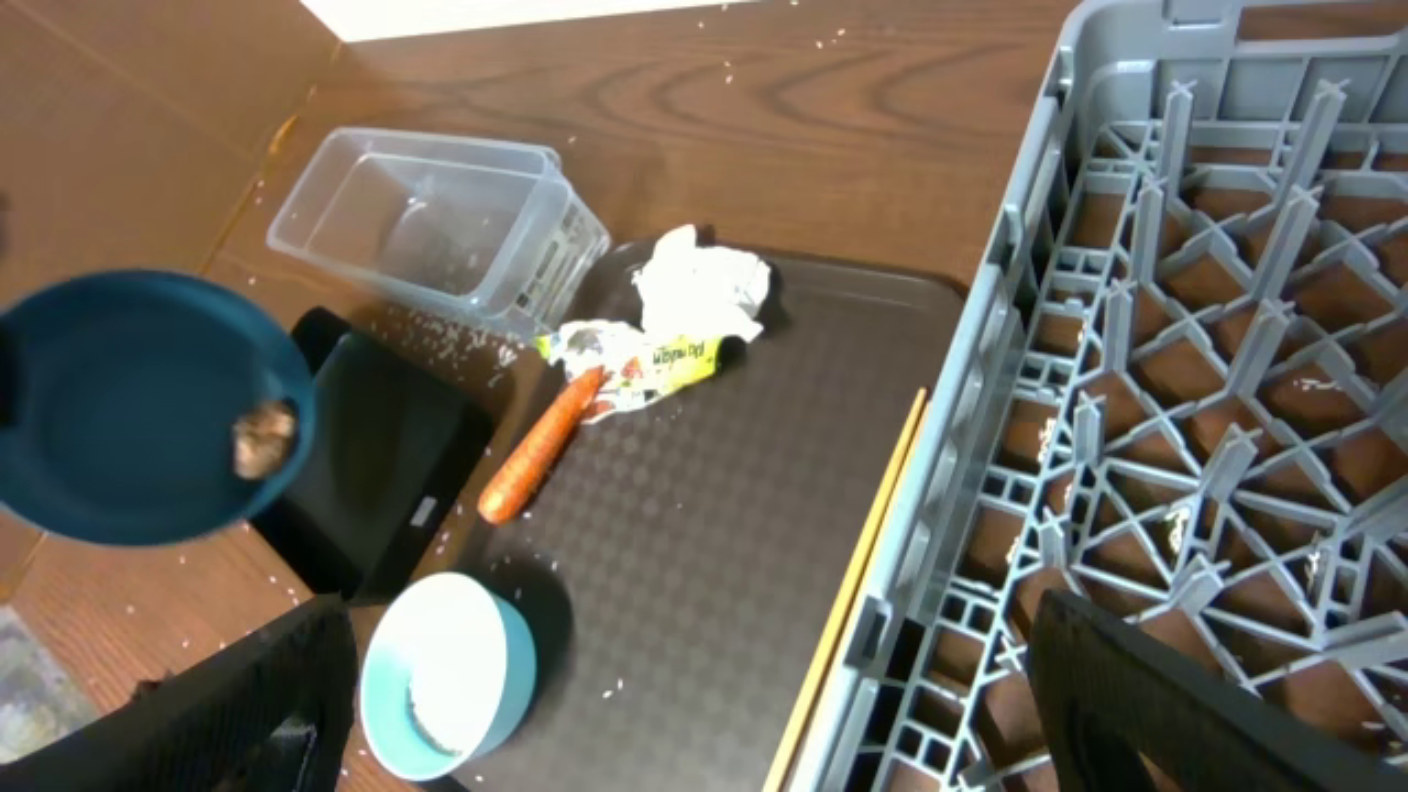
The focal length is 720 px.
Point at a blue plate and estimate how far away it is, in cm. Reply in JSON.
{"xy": [144, 355], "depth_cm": 51.3}
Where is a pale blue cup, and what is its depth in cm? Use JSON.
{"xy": [447, 617], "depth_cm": 47.6}
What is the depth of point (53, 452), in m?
0.471
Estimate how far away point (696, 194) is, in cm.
56.1
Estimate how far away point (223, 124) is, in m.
0.890
